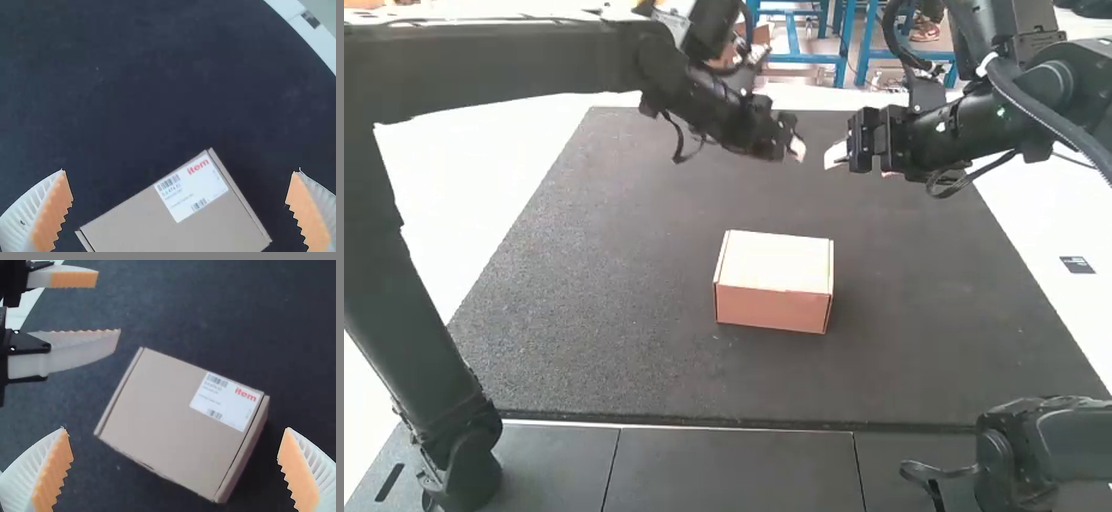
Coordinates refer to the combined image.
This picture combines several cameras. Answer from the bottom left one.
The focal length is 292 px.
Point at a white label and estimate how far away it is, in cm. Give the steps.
Pixel: (225, 402)
Opposite edges: (216, 420), (234, 381)
Span in pixels = √((234 − 216)² + (420 − 381)²) = 43 px
Real span ≈ 4.7 cm
Depth = focal length × real span ÷ span in pixels = 292 × 4.7 ÷ 43 = 31.9 cm
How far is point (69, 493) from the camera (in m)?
0.42
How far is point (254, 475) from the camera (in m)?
0.35
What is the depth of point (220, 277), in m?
0.49
